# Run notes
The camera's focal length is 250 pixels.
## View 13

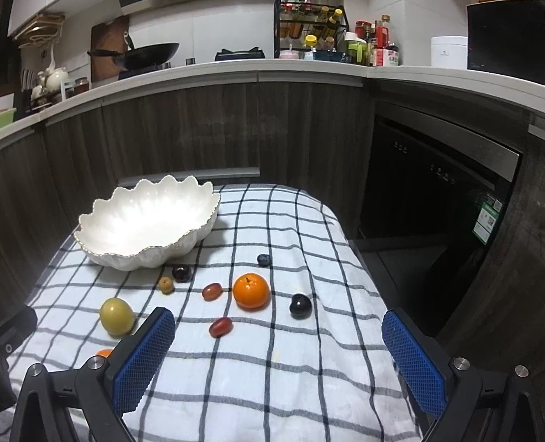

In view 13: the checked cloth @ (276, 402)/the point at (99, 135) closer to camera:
checked cloth @ (276, 402)
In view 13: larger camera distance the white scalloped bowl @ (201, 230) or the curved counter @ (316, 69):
curved counter
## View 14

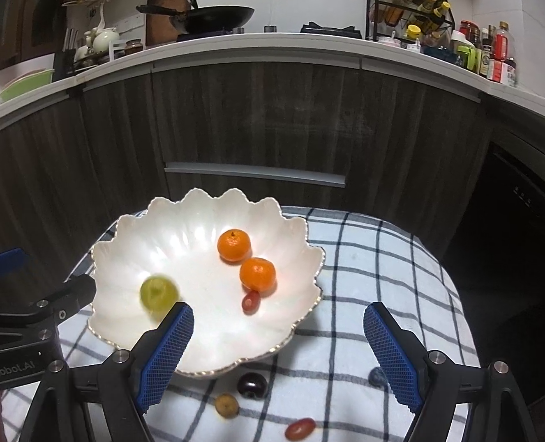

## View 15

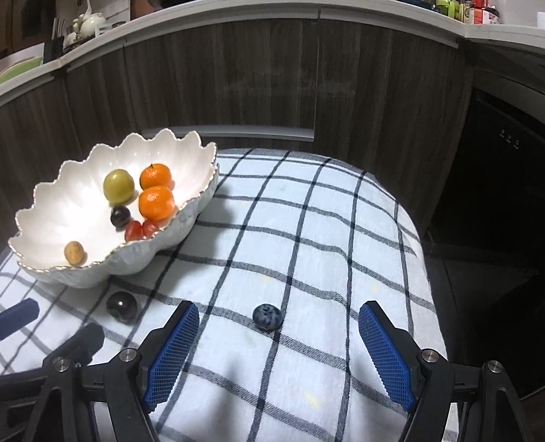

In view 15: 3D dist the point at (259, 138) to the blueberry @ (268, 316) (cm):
60.6
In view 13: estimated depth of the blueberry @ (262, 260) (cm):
37.7
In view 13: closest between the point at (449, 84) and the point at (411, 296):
point at (449, 84)
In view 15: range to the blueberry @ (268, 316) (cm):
17.7
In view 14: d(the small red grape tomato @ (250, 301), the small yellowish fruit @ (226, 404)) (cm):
12.1
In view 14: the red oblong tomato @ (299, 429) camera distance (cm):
16.3
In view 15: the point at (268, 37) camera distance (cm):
51.3
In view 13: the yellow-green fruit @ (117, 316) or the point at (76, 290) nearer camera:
yellow-green fruit @ (117, 316)
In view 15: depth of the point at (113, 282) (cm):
21.6
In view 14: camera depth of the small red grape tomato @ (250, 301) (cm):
27.5
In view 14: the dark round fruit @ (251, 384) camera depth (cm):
19.6
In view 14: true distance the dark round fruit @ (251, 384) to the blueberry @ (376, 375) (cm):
12.3
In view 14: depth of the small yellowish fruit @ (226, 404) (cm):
17.9
